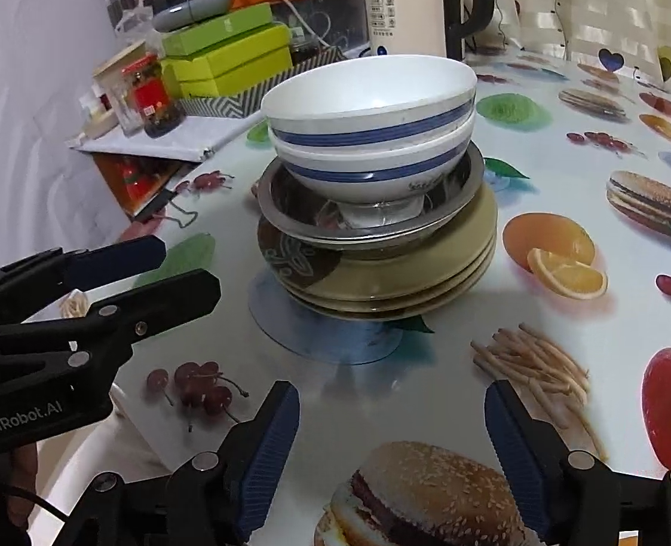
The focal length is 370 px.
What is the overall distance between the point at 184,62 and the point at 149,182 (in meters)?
0.55

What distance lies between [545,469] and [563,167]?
289 millimetres

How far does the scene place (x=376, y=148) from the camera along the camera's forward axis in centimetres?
14.7

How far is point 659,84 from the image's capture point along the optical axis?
1.258 feet

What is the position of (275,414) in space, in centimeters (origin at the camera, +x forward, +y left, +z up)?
(9.9, 1.8, -4.0)

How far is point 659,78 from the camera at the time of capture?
0.38 m

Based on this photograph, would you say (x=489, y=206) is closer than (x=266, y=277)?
Yes

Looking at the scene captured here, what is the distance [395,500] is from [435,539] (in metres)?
0.03

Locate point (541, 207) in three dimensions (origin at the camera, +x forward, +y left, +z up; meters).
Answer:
(0.239, -0.150, 0.051)

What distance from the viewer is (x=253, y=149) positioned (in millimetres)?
395

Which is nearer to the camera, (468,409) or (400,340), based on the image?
(468,409)

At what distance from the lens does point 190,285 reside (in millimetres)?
135

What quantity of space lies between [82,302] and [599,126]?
56.4cm

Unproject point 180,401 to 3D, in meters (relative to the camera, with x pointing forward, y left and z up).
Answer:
(0.199, 0.096, -0.075)

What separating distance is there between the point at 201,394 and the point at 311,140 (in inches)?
6.00

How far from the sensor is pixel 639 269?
7.18 inches

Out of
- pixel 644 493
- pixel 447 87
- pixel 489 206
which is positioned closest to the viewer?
pixel 644 493

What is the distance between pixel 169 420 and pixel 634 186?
0.40 m

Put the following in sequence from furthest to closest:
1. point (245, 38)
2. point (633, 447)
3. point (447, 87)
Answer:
point (245, 38) > point (447, 87) > point (633, 447)

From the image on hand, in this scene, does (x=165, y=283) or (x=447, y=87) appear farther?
(x=447, y=87)

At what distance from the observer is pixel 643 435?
0.393 feet

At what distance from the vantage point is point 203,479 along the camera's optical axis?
0.228 feet

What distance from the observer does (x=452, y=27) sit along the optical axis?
1.325ft
